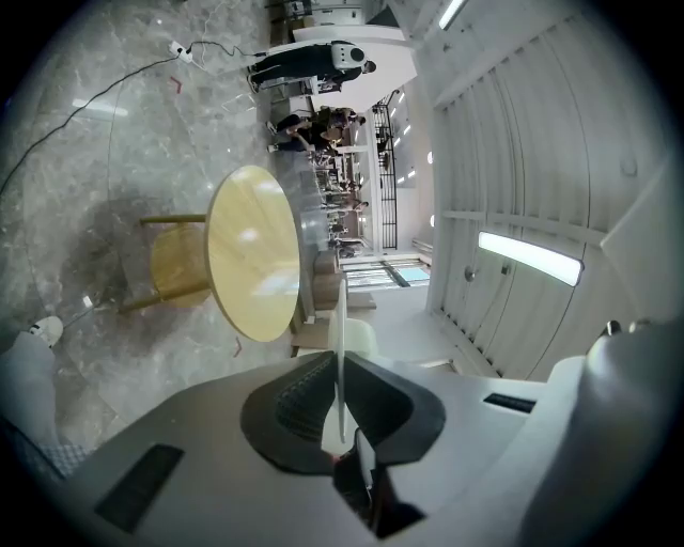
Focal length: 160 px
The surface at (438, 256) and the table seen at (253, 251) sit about 2.87 metres from each other.
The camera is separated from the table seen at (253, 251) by 0.42 metres.
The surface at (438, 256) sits 2.50 metres from the camera.
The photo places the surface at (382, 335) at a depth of 2.53 metres.
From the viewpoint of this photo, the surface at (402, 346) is 2.27 metres away.
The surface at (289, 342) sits 2.27 metres from the camera.
